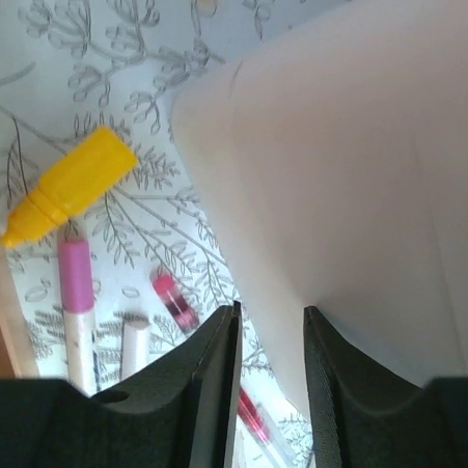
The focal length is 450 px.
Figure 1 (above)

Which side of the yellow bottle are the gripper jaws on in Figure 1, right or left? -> Right.
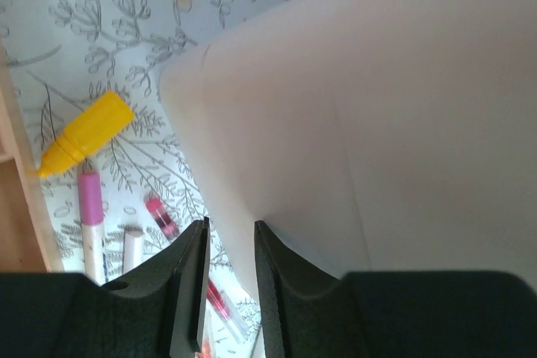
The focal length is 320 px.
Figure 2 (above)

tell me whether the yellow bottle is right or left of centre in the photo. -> Left.
